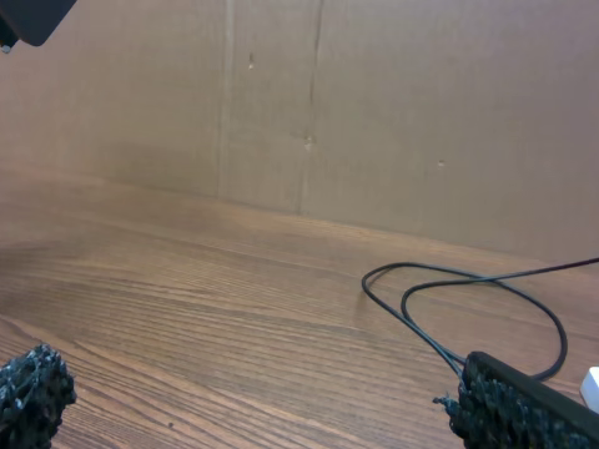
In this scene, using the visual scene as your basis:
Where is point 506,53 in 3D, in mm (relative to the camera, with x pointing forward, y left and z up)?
(518, -254, 212)

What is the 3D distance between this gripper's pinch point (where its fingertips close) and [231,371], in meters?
0.267

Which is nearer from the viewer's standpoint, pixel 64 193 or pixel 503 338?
pixel 503 338

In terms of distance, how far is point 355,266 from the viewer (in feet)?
1.723

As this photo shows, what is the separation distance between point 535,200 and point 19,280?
653mm

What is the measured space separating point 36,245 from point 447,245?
1.862 ft

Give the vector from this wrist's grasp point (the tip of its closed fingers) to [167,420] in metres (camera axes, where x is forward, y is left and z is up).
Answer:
(0.195, 0.089, -0.110)

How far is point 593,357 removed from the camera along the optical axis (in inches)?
16.05

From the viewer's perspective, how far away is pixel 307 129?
61.4cm

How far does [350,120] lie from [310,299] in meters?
0.283

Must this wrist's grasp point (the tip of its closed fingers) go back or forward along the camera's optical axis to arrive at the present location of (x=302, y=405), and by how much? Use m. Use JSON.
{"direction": "forward", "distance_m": 0.223}

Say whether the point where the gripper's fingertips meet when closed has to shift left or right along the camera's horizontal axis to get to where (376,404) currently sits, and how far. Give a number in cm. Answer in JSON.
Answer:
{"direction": "right", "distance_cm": 6.9}

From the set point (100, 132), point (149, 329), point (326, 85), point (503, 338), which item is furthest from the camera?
point (100, 132)

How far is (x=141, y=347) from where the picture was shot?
0.355 meters

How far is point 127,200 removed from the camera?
2.158 ft

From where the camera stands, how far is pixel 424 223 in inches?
24.42

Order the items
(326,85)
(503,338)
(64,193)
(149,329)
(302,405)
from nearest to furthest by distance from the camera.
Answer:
1. (302,405)
2. (149,329)
3. (503,338)
4. (326,85)
5. (64,193)

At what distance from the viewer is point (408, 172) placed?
0.599 meters

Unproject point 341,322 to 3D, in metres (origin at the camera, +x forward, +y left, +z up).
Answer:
(0.417, -0.042, -0.100)

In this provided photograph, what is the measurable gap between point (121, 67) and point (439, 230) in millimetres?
577

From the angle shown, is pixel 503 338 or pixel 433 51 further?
pixel 433 51

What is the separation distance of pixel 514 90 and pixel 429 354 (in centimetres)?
35.7

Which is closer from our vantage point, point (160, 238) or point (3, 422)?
point (3, 422)

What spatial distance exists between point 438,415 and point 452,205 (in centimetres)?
34.6

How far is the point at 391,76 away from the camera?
0.559 m

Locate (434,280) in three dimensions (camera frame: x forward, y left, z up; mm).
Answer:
(512, -165, -68)

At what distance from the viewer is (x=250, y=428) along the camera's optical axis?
0.293 m
